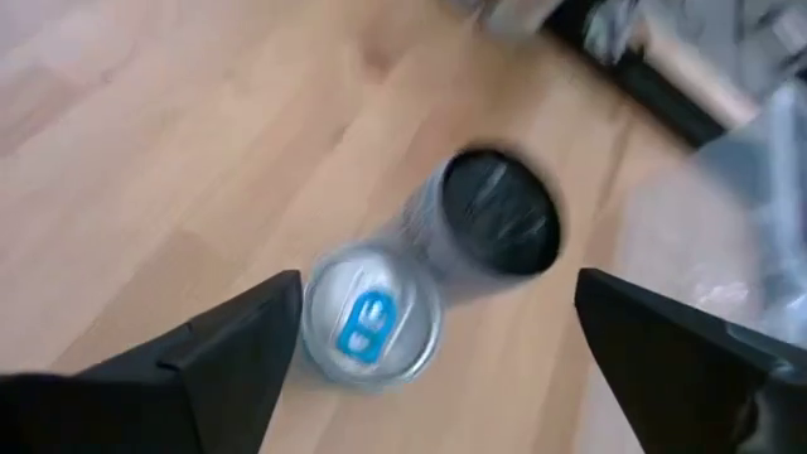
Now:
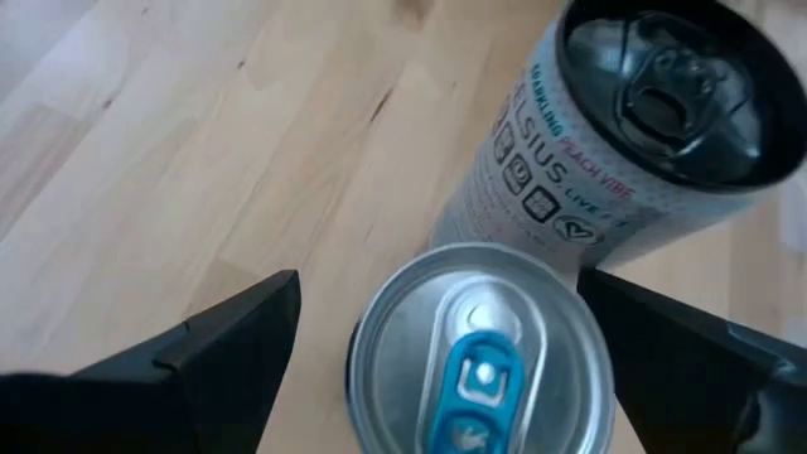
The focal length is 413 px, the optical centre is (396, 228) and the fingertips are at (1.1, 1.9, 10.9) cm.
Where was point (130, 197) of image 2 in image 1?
[111, 162]
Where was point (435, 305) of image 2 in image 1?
[353, 272]
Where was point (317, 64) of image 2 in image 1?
[292, 89]
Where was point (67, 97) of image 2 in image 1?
[67, 64]
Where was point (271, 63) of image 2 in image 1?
[255, 78]
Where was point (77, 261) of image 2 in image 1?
[51, 206]
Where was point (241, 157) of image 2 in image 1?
[215, 149]
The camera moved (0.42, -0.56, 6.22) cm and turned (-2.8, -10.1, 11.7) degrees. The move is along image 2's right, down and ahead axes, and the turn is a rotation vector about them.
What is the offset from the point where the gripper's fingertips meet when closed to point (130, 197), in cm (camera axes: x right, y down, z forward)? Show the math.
Same point in image 1: (111, 162)
Lens distortion: small
With the camera's turn undone = (111, 162) rotated by (2.8, 10.1, -11.7) degrees = (198, 196)
Parallax in x = 198 - 130 = 68 px
Pixels from centre = 198 - 396 = -198 px
Depth = (focal length * move right - pixels from centre * move ahead) / parallax = (413 * 0.42 - (-198) * 6.22) / 68 = (173.46 - (-1231.56)) / 68 = 1405.02 / 68 = 20.7 cm
Right of the camera: about -13.6 cm
Down from the camera: about -1.6 cm
Offset = (right, down, depth) - fingertips = (-13.6, -1.6, 20.7) - (1.1, 1.9, 10.9) = (-14.7, -3.5, 9.8) cm
Between the fingers? no
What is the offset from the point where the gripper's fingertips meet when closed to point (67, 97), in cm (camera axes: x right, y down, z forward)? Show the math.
Same point in image 1: (67, 64)
Lens distortion: small
With the camera's turn undone = (67, 64) rotated by (2.8, 10.1, -11.7) degrees = (144, 118)
Parallax in x = 144 - 67 = 77 px
Pixels from centre = 144 - 396 = -252 px
Depth = (focal length * move right - pixels from centre * move ahead) / parallax = (413 * 0.42 - (-252) * 6.22) / 77 = (173.46 - (-1567.44)) / 77 = 1740.9 / 77 = 22.6 cm
Right of the camera: about -18.3 cm
Down from the camera: about -7.3 cm
Offset = (right, down, depth) - fingertips = (-18.3, -7.3, 22.6) - (1.1, 1.9, 10.9) = (-19.4, -9.2, 11.7) cm
Between the fingers? no
